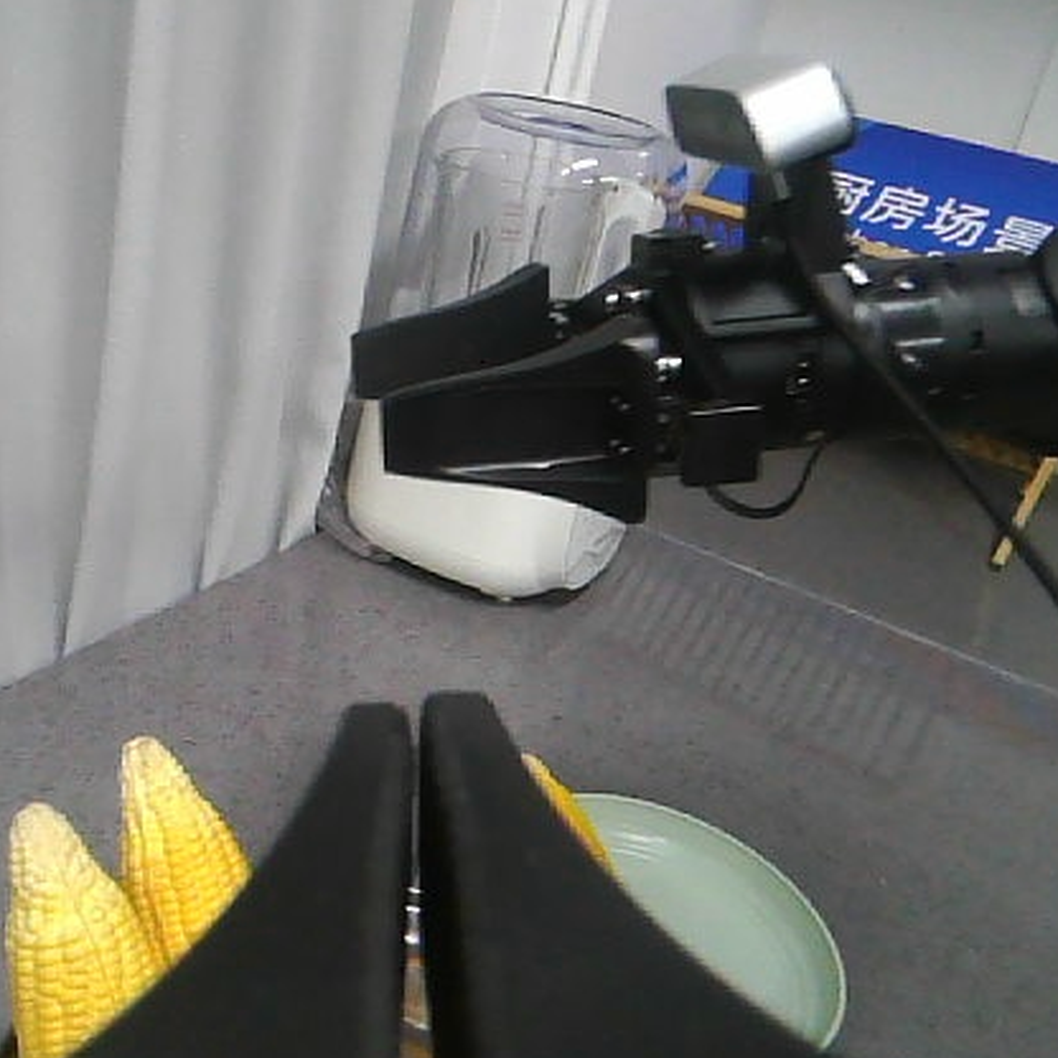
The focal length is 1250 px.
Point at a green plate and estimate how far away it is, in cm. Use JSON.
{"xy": [708, 888], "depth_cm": 70.8}
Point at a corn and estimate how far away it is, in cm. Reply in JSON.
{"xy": [80, 960], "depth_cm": 37.0}
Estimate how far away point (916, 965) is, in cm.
69.5
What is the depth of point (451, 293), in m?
0.954
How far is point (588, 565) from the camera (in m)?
0.998
